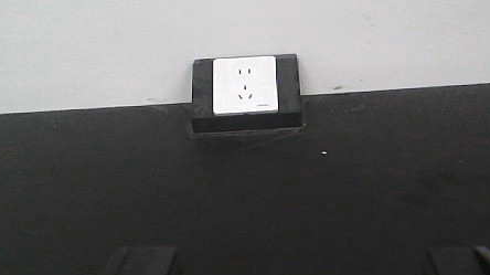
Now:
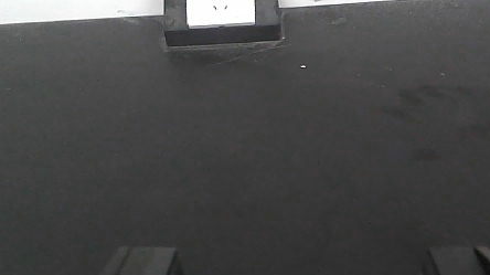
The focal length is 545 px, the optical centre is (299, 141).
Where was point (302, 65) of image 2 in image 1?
[323, 151]
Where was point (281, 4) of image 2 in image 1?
[303, 92]
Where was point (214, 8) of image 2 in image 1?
[239, 97]
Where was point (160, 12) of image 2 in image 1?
[188, 100]
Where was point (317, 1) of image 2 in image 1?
[337, 89]
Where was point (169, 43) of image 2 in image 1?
[195, 130]
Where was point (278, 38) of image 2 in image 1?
[300, 124]
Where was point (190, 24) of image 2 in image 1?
[216, 112]
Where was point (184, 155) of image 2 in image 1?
[207, 241]
